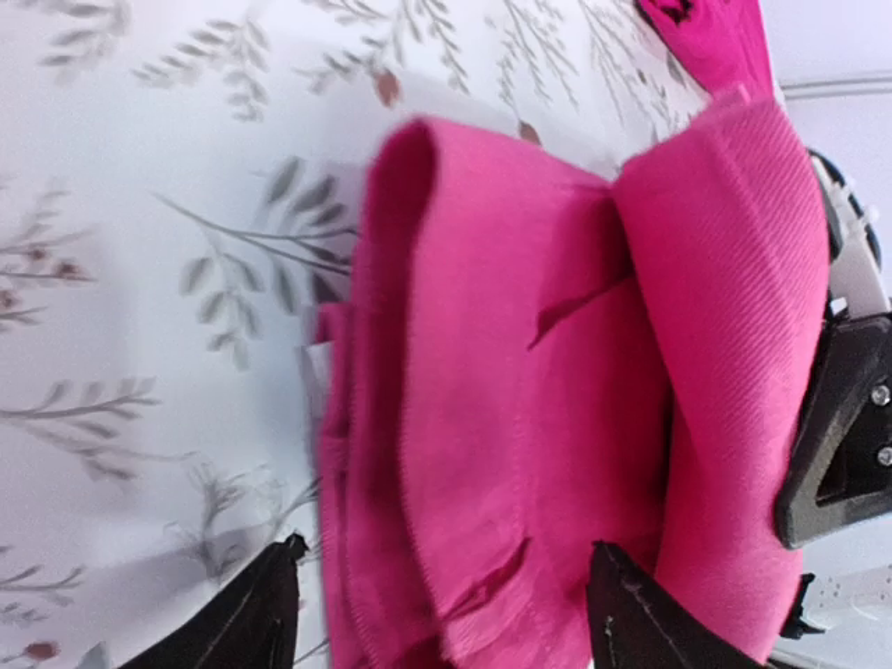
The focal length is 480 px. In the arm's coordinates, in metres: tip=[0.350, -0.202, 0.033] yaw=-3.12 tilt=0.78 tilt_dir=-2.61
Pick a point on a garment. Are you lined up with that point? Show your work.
Garment: pixel (717, 35)
Spot straight below the gripper: (389, 533)
Offset right in the image ≈ 0.198 m
Offset up in the image ≈ 0.204 m
Image right, in the arm's axes = (cos(yaw), sin(yaw)) = (cos(-3.12), sin(-3.12)) = (-1.000, -0.022)
Image up, in the arm's axes = (-sin(yaw), cos(yaw)) = (0.022, -1.000)
Move = offset right × image right + offset up × image up = 0.198 × (-1.000, -0.022) + 0.204 × (0.022, -1.000) = (-0.194, -0.208) m
New position = tip + move = (0.350, -0.202) + (-0.194, -0.208) = (0.156, -0.410) m
Length of the move = √((-0.194)² + (-0.208)²) = 0.284 m
Lined up (within 0.02 m)? 0.284 ≥ 0.02, so no
